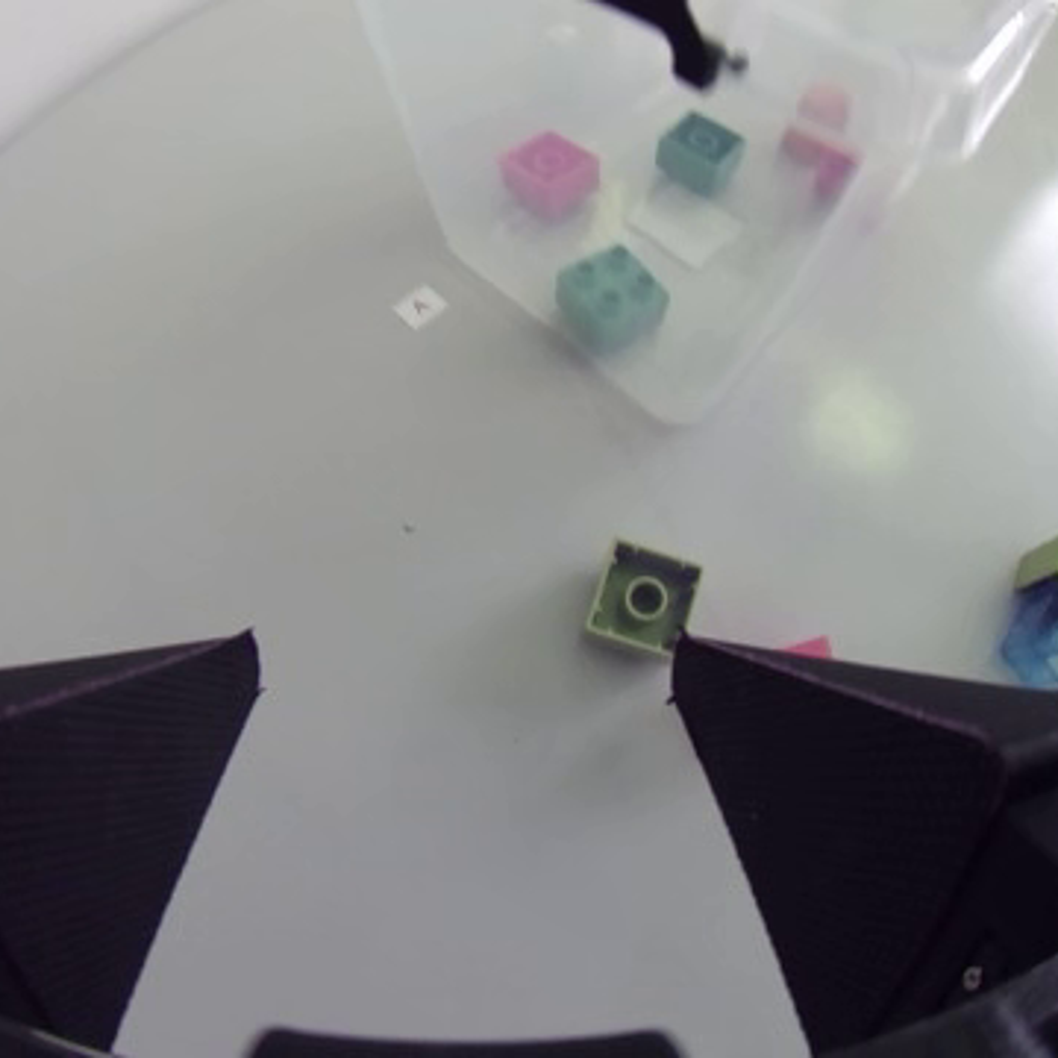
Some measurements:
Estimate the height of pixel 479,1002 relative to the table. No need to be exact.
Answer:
Its height is 0 centimeters.
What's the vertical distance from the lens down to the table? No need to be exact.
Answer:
The camera is at 22 centimeters.
